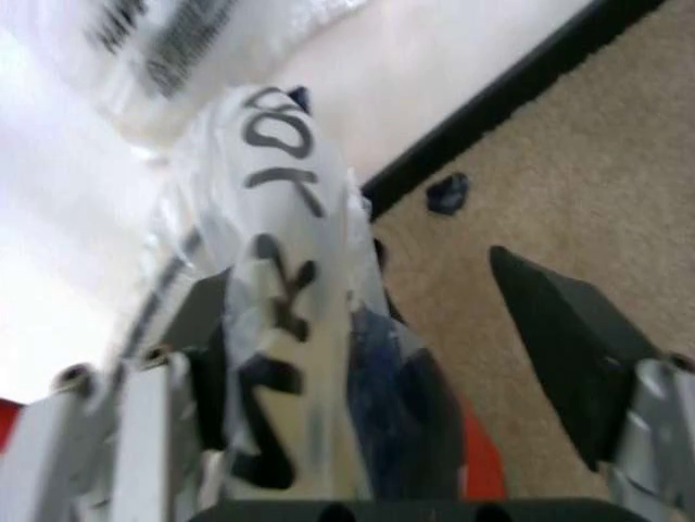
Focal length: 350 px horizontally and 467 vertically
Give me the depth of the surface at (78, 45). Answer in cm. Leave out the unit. 33.1
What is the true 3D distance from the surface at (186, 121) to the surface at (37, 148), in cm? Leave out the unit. 17.7
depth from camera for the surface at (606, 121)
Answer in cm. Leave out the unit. 38.3
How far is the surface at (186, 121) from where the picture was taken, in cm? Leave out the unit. 39.3
